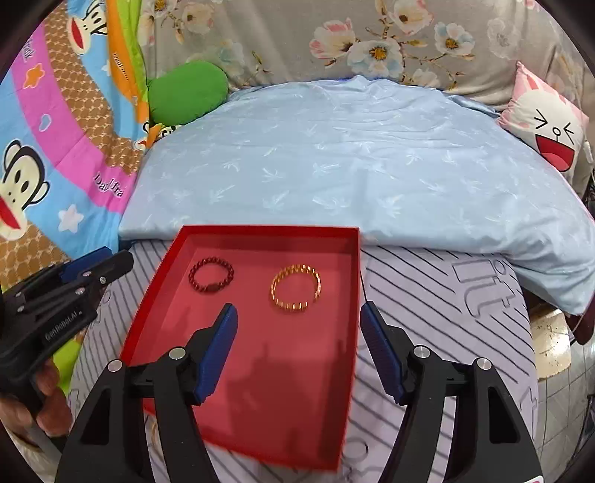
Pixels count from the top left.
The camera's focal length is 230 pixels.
Guess how far the striped sheet at pixel (428, 282) is from the lens. No need to be exact.

0.24 metres

I need the depth offset of the surface at (244, 433) relative to the surface at (156, 371), please. No need to be exact.

0.11 metres

What's the range from the camera to the surface at (186, 154)? No need to be exact.

0.49 metres

Which is closer to where the photo was taken from, the surface at (328, 67) or the surface at (388, 190)?

The surface at (388, 190)

